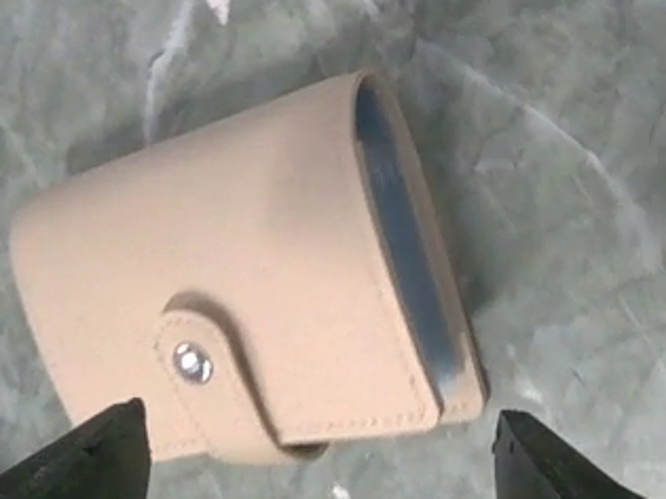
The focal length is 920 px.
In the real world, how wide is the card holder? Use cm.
From the image, the width of the card holder is estimated at 7.4 centimeters.
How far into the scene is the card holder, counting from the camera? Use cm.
Relative to the camera, the card holder sits at a depth of 19.0 centimeters.
